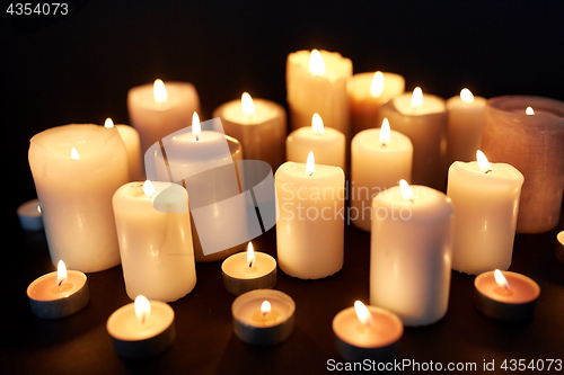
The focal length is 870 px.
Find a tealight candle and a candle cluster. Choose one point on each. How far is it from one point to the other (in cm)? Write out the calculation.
Tealight candle: pixel (367, 333), depth ≈ 48.7 cm
Candle cluster: pixel (307, 203), depth ≈ 53.6 cm
Difference in the image plane ≈ 8.0 cm
Depth difference = 53.6 - 48.7 = 4.9 cm
Straight-line distance = √(difference in the image plane² + depth difference²) = √(8.0² + 4.9²) = 9.4 cm
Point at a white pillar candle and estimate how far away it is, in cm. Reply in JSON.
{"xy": [79, 193], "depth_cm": 55.9}
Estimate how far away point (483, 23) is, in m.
0.726
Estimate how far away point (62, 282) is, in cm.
54.4
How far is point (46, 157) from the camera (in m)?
0.556
